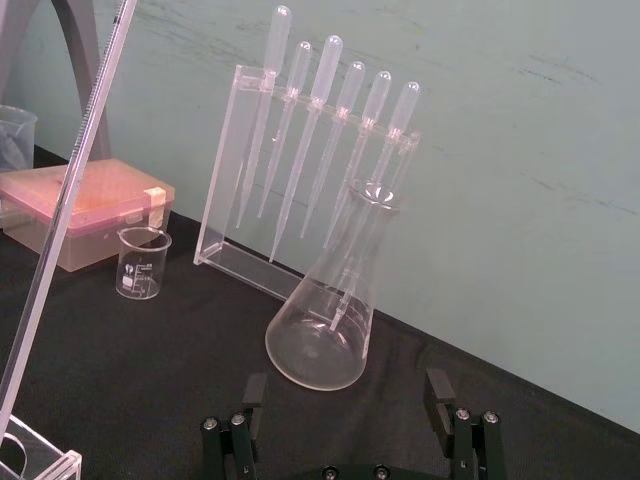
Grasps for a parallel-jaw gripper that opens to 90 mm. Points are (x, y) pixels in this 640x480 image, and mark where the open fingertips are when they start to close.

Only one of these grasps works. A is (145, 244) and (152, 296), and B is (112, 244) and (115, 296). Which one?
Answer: A

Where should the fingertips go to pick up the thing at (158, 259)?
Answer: [[100, 264], [179, 271]]

